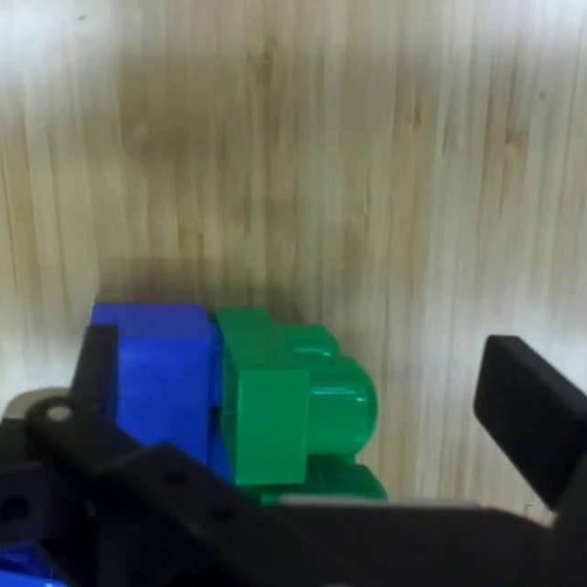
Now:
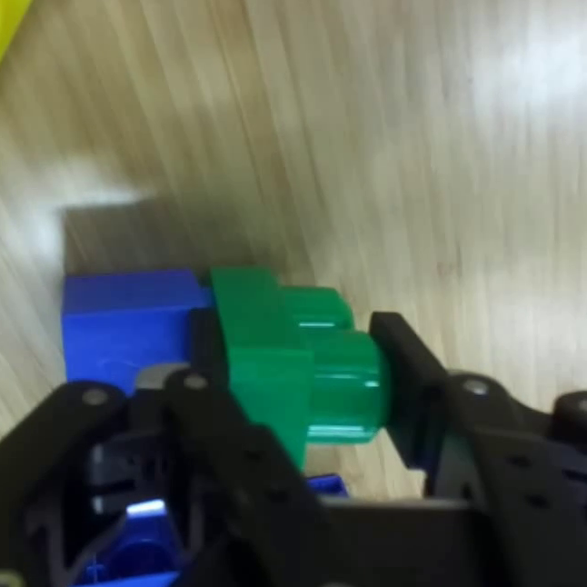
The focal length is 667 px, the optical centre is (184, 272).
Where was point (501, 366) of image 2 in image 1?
hidden
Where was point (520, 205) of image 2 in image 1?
hidden
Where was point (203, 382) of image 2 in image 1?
on the gripper
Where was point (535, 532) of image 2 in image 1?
on the gripper
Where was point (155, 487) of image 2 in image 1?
on the gripper
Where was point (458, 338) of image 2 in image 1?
hidden
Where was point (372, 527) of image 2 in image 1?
on the gripper
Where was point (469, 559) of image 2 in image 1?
on the gripper
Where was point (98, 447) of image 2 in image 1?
on the gripper
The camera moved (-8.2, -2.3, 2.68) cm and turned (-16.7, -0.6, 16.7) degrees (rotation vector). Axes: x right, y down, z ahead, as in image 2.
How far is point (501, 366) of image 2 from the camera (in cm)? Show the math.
Same point in image 1: hidden, so can't triangulate
Depth ≈ 23.4 cm
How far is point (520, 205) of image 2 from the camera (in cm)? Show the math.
Same point in image 1: hidden, so can't triangulate
Depth ≈ 19.9 cm
